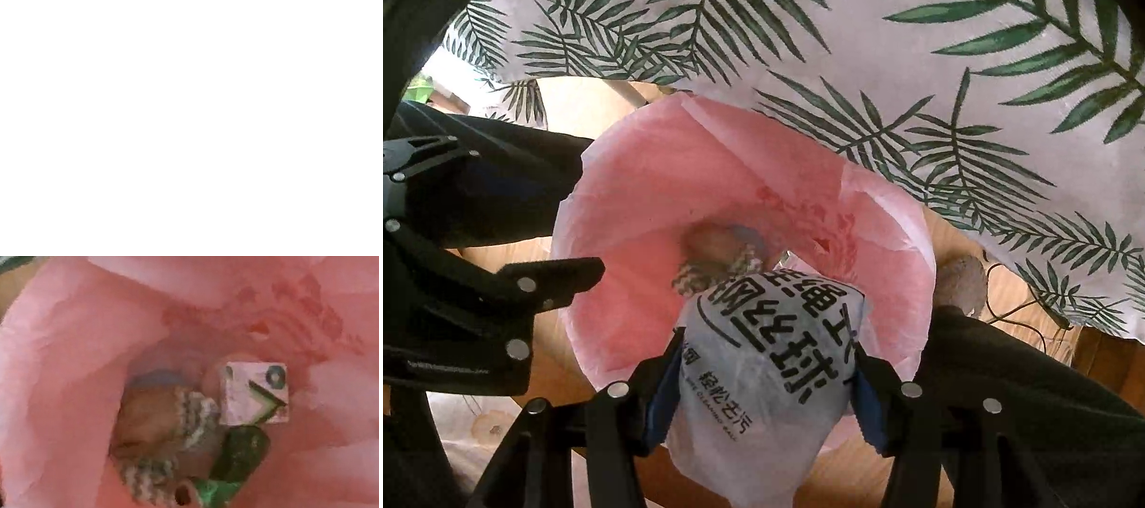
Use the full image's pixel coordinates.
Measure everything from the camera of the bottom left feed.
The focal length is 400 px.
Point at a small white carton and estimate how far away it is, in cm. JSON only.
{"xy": [256, 401], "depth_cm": 40.4}
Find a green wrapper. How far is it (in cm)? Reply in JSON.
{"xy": [235, 472], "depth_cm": 41.2}
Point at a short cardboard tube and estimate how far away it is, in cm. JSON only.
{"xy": [186, 504], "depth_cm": 37.6}
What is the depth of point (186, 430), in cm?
41.6
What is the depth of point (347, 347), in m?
0.319
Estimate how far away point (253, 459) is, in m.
0.413
